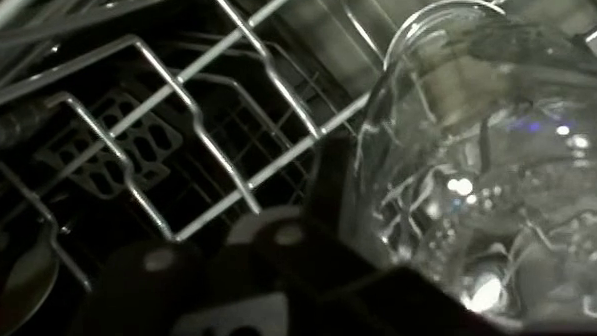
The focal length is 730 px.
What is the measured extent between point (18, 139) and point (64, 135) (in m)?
0.03

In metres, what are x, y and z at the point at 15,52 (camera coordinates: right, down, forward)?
(-0.084, -0.035, 0.234)

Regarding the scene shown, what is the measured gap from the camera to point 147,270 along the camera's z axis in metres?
0.11

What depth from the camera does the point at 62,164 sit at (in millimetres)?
353

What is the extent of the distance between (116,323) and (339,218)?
42mm

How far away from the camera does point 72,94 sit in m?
0.34

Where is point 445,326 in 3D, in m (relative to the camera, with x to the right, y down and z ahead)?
(0.018, 0.019, 0.088)

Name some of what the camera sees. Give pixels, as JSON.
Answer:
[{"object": "jar", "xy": [471, 74]}]

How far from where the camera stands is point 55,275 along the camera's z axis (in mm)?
620

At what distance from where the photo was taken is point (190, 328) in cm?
11.2

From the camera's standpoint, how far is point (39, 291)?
61.8 centimetres

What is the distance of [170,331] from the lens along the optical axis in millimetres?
101

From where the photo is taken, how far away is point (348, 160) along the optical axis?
14.5 cm
